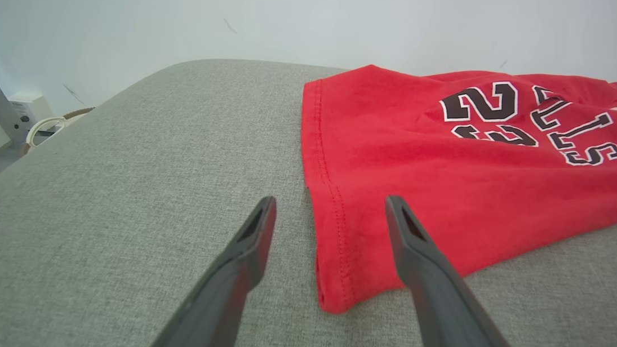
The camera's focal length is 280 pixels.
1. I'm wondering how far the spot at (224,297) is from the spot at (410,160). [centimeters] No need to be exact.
19 centimeters
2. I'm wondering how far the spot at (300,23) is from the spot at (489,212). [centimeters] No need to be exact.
53 centimeters
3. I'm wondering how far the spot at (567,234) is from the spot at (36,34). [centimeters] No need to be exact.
100 centimeters
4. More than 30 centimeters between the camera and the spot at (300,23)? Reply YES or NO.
YES
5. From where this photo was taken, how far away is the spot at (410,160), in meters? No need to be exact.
0.22 meters
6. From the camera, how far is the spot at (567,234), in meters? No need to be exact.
0.16 meters
